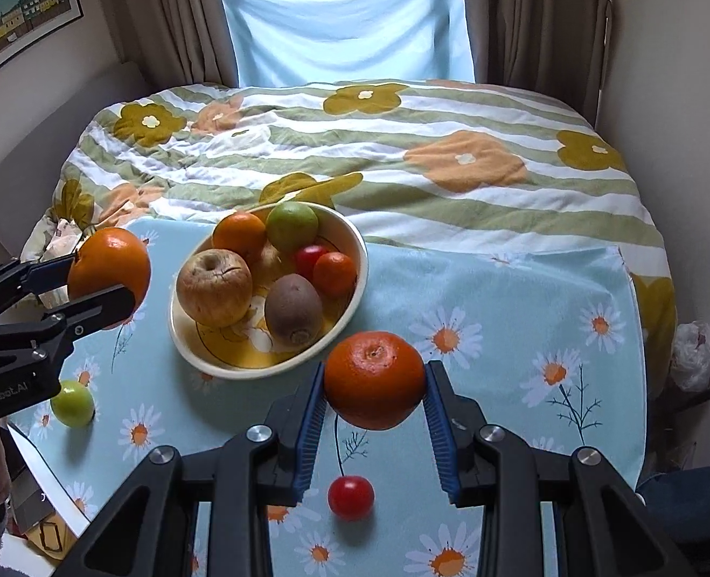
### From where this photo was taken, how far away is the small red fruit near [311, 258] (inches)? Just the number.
11.9

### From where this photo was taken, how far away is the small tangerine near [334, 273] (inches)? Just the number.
10.9

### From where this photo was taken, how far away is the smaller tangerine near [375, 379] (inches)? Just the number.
4.1

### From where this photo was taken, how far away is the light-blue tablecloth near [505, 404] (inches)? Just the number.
8.9

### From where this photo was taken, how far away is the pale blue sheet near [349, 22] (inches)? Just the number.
43.1

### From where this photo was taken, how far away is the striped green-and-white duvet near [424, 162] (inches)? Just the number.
28.0

